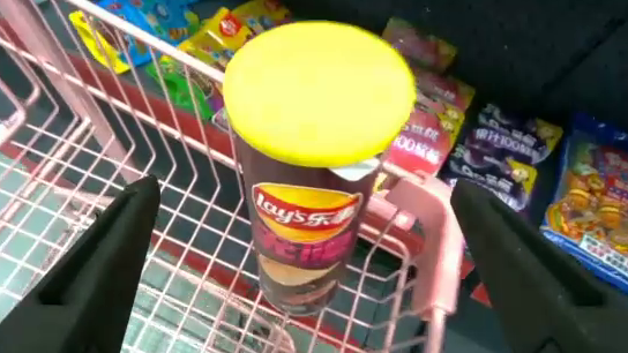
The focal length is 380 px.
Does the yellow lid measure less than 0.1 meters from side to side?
yes

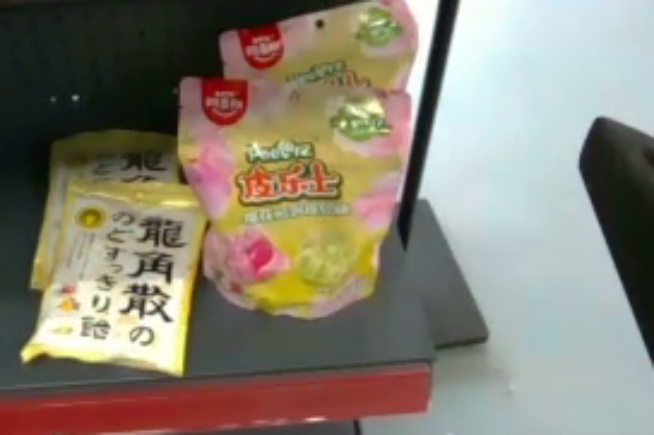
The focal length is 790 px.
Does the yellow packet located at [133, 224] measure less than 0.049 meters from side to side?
no

